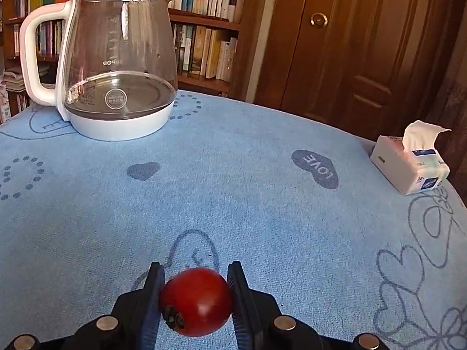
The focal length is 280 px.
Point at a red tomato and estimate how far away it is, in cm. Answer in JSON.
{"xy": [197, 297], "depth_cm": 10.6}
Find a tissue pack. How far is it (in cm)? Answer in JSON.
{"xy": [412, 170], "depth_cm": 30.4}
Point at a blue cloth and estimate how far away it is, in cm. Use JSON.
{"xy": [48, 221], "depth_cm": 21.5}
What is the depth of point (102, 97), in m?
0.290
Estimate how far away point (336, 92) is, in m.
1.084
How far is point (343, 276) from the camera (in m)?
0.214
